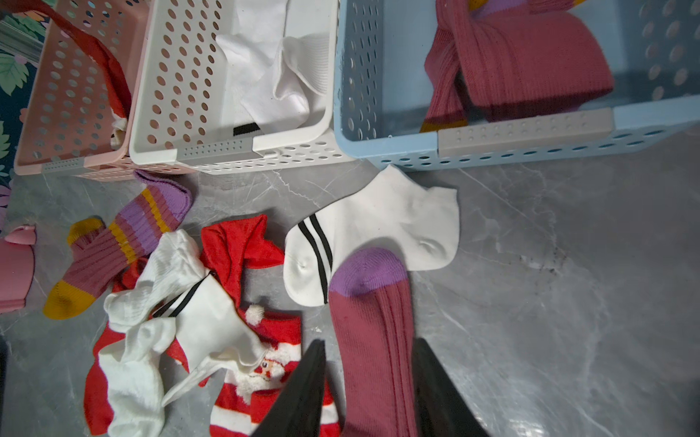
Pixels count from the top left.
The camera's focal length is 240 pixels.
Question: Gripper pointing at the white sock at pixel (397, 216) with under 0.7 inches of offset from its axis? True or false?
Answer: False

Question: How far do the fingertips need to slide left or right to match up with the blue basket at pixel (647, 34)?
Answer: 19.9 centimetres to the right

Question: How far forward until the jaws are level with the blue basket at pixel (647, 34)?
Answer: 14.5 centimetres

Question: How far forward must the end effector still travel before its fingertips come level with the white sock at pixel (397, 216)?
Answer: 13.4 centimetres

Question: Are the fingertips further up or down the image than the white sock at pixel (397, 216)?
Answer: Down

